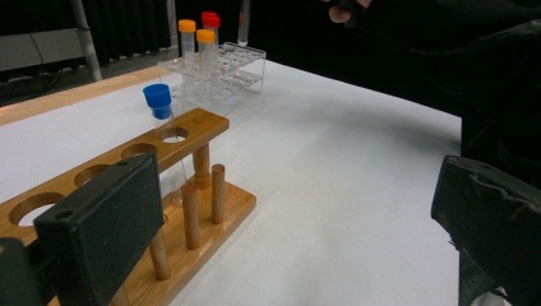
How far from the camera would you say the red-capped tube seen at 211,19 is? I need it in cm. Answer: Around 36.4 centimetres.
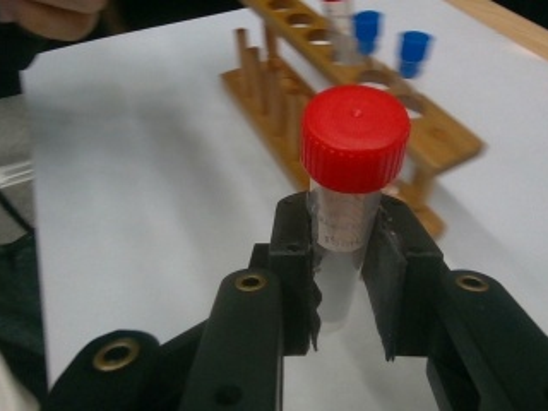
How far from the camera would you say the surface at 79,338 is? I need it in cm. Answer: Around 22.4 centimetres.
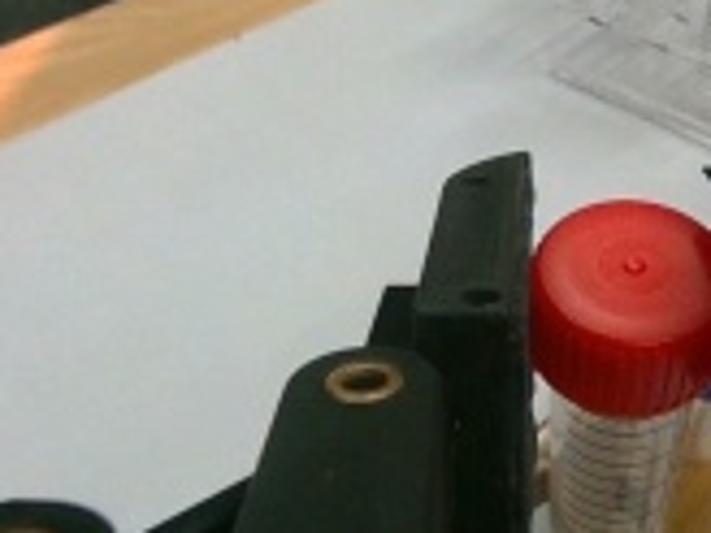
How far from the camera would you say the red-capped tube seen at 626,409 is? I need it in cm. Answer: Around 8.5 centimetres.
